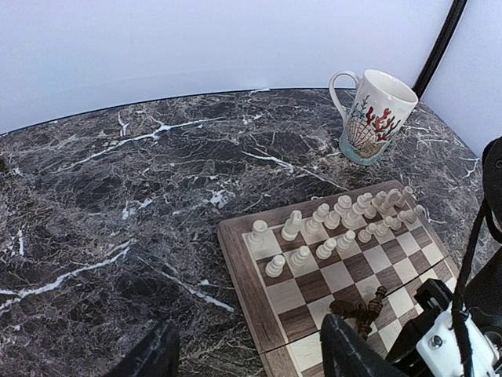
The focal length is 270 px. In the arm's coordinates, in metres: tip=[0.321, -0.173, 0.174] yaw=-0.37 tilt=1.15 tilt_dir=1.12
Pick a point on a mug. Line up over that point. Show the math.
Mug: at (386, 101)
Going straight down, the gripper lands at: (221, 363)
Error right in the image: about 0.200 m
Error up in the image: about 0.280 m
Image right, in the arm's axes = (cos(yaw), sin(yaw)) = (cos(-0.37), sin(-0.37)) = (0.932, -0.362)
Image up, in the arm's axes = (-sin(yaw), cos(yaw)) = (0.362, 0.932)
Move = error right * image right + error up * image up = 0.200 * (0.932, -0.362) + 0.280 * (0.362, 0.932) = (0.288, 0.189) m
Goal = tip + move = (0.321, -0.173) + (0.288, 0.189) = (0.609, 0.016) m
Length of the move = sqrt(0.288^2 + 0.189^2) = 0.344 m
Lined up to begin with (within 0.02 m)? 0.344 >= 0.02, so no
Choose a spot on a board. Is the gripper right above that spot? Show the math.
Board: at (285, 308)
Going straight down, the gripper lands at: (221, 363)
Error right in the image: about 0.056 m
Error up in the image: about 0.051 m
Image right, in the arm's axes = (cos(yaw), sin(yaw)) = (cos(-0.37), sin(-0.37)) = (0.932, -0.362)
Image up, in the arm's axes = (-sin(yaw), cos(yaw)) = (0.362, 0.932)
Move = error right * image right + error up * image up = 0.056 * (0.932, -0.362) + 0.051 * (0.362, 0.932) = (0.071, 0.027) m
Goal = tip + move = (0.321, -0.173) + (0.071, 0.027) = (0.392, -0.146) m
Length of the move = sqrt(0.071^2 + 0.027^2) = 0.076 m
Lined up (within 0.02 m)? 0.076 >= 0.02, so no
